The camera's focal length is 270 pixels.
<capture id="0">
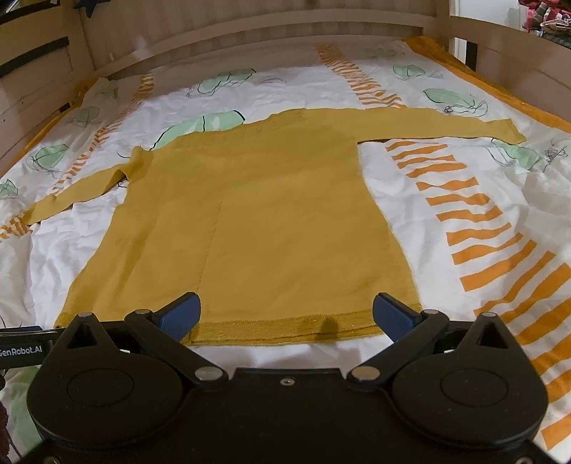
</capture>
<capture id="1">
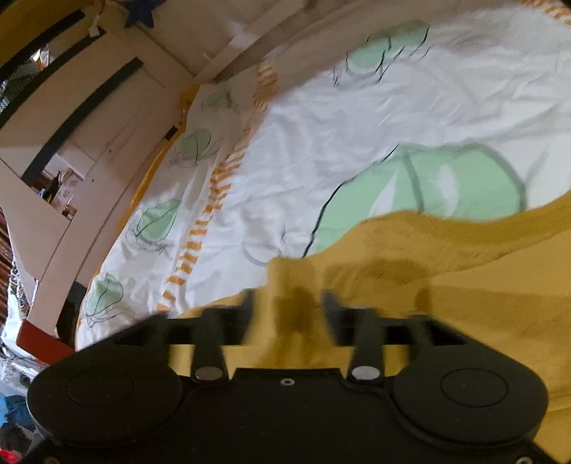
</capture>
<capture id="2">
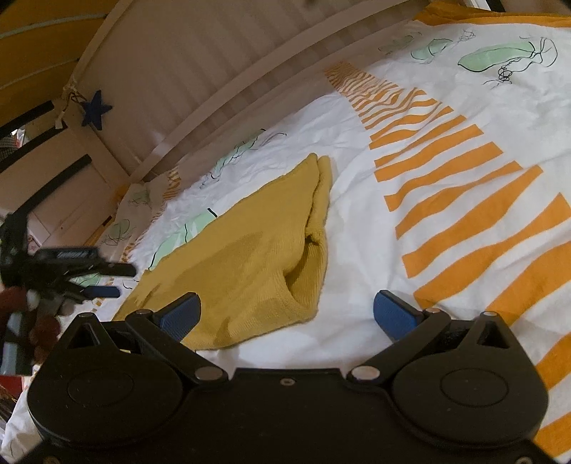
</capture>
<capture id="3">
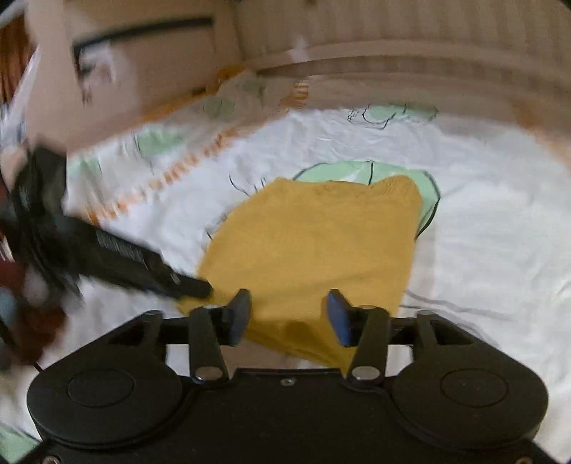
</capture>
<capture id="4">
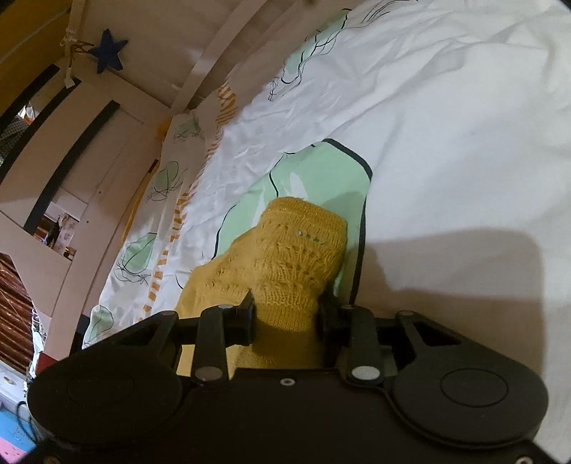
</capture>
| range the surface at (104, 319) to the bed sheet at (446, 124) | 716 millimetres |
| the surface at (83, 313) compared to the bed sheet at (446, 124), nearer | The bed sheet at (446, 124) |
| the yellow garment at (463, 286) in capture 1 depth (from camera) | 146 millimetres |
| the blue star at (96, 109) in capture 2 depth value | 990 millimetres |
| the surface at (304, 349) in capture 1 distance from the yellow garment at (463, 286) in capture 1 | 134 millimetres |
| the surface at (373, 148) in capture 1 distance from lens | 289 millimetres |
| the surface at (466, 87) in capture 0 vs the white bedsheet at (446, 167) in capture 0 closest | The white bedsheet at (446, 167) in capture 0 |
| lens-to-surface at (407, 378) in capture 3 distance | 52 millimetres |
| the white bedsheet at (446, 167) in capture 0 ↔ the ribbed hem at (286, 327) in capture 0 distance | 289 millimetres |
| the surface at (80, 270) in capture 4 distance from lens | 725 millimetres |
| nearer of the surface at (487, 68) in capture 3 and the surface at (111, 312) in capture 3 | The surface at (111, 312) in capture 3 |
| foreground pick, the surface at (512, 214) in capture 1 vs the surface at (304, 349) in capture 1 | The surface at (512, 214) in capture 1 |
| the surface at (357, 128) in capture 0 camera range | 408 millimetres |
